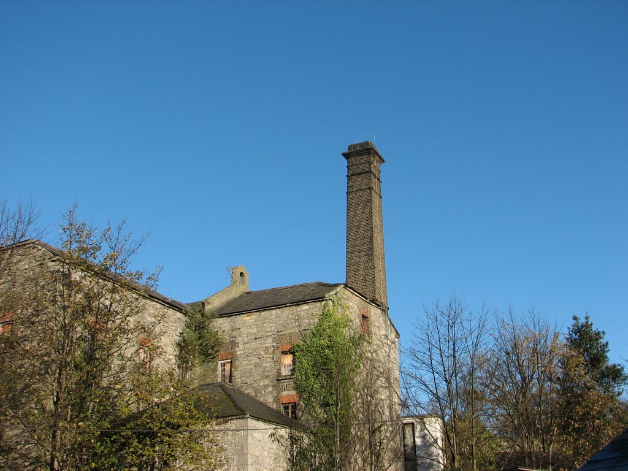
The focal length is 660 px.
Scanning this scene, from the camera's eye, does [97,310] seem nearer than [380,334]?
Yes

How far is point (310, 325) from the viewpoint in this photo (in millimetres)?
25641

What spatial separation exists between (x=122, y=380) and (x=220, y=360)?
6.46m

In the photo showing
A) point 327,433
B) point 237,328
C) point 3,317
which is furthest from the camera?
point 237,328

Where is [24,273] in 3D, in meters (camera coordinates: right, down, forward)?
(-10.05, 1.33, 22.94)

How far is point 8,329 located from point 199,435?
720 centimetres

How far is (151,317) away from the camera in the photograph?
25500 millimetres

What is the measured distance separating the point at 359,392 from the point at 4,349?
12.1 metres

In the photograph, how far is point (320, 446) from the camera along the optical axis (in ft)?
74.4

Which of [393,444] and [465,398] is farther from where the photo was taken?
[393,444]

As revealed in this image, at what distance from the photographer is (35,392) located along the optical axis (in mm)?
18719

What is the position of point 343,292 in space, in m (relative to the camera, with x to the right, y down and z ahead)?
(1.19, 2.30, 26.47)

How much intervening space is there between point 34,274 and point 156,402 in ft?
20.6

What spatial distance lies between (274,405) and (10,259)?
1070 cm

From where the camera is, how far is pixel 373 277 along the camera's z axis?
2883 cm

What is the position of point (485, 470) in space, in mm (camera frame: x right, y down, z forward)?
(5804, 7963, 22344)

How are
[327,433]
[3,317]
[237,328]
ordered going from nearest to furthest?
[3,317] < [327,433] < [237,328]

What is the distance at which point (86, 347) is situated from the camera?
2011cm

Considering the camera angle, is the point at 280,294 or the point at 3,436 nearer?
the point at 3,436

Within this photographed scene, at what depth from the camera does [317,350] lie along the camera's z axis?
24734 millimetres

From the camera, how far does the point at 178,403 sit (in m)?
19.6

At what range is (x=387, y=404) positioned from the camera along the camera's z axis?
26.5 m

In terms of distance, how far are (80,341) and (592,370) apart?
86.8ft
